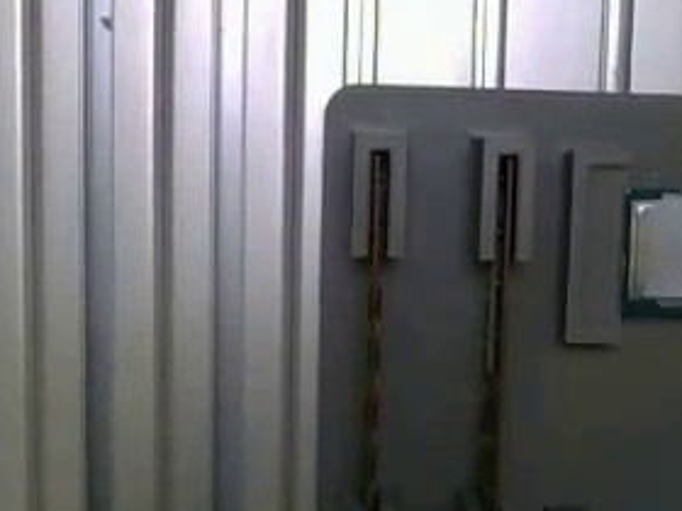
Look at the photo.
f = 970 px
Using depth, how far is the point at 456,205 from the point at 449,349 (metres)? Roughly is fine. roughly 0.04 m
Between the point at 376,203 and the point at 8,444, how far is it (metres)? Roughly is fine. roughly 0.14 m
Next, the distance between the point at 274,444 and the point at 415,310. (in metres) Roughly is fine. roughly 0.06 m
